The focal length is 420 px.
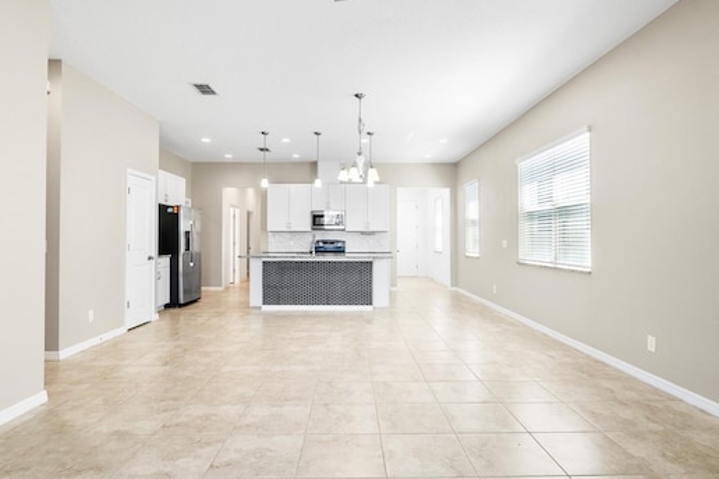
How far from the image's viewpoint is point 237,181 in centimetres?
925

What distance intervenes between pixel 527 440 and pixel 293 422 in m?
1.40

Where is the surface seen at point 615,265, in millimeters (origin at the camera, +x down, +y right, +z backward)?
(231, 2307, -3777)

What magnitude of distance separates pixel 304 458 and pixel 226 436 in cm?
55

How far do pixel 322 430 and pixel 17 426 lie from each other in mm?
1881

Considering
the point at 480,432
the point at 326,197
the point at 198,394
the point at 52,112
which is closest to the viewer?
the point at 480,432

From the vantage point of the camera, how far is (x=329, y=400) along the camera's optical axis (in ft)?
9.93

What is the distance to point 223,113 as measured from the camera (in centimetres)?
570

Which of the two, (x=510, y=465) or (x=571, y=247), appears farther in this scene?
(x=571, y=247)

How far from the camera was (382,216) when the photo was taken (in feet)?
28.0

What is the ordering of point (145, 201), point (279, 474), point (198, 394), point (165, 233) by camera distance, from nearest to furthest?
point (279, 474), point (198, 394), point (145, 201), point (165, 233)

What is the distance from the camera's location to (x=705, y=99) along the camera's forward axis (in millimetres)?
2790

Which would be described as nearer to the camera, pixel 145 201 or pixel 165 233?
pixel 145 201

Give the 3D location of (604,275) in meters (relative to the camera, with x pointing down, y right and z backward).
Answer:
(0.33, 2.30, -3.94)

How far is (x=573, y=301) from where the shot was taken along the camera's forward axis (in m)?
4.45

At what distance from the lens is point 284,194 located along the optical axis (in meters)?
8.51

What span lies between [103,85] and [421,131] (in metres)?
4.26

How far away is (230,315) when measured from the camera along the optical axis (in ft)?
21.0

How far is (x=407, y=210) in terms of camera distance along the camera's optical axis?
1281cm

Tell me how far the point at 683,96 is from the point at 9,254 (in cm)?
468

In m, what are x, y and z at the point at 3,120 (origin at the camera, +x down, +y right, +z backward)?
(-0.74, -2.21, -2.62)

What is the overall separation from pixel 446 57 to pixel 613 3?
1357mm

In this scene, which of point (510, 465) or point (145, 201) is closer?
point (510, 465)
